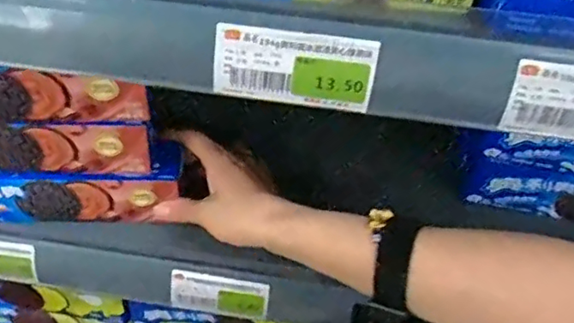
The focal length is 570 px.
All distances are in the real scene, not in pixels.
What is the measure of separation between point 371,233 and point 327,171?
20.1 centimetres

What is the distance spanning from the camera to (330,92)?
0.986ft

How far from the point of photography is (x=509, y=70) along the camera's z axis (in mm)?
292

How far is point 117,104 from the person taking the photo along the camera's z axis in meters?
0.404

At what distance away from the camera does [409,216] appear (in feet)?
1.846

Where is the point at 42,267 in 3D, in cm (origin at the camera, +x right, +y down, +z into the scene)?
(-20.6, 8.9, 47.0)

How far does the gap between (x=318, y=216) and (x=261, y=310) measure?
4.87 inches

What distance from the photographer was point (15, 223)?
462 millimetres

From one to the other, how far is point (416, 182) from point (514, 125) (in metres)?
0.243

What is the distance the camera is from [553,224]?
1.769ft

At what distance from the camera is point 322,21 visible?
0.961 feet

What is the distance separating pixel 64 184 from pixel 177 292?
5.06 inches

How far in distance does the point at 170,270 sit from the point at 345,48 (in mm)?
263

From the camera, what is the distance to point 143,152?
43.7cm

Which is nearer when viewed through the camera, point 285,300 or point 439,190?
point 285,300

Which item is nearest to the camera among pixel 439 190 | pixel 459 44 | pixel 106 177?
pixel 459 44

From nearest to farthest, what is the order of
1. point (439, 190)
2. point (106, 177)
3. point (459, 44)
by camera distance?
point (459, 44)
point (106, 177)
point (439, 190)

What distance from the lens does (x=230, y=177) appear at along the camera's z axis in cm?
43.4

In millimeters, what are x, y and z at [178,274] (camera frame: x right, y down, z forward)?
(-89, 92, 467)

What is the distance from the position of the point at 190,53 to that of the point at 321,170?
297 mm

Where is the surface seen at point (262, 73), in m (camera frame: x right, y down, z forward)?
(-0.013, -0.046, 0.296)

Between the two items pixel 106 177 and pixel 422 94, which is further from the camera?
pixel 106 177

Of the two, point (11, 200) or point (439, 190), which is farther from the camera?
point (439, 190)
